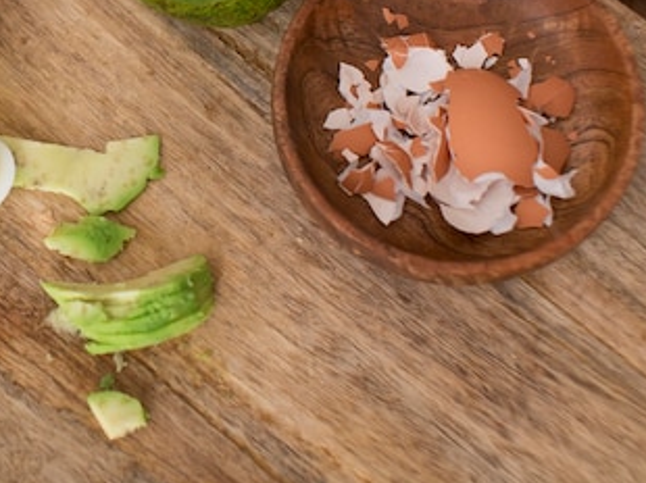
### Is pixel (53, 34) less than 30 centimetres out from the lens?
no

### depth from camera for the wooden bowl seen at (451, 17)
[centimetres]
67.4 centimetres, roughly.

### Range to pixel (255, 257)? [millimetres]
About 669 millimetres from the camera.

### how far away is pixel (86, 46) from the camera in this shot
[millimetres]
695 millimetres, roughly.

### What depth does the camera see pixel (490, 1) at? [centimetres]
Estimated at 66.9 centimetres.

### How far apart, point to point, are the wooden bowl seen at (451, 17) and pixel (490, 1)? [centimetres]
1.4 centimetres

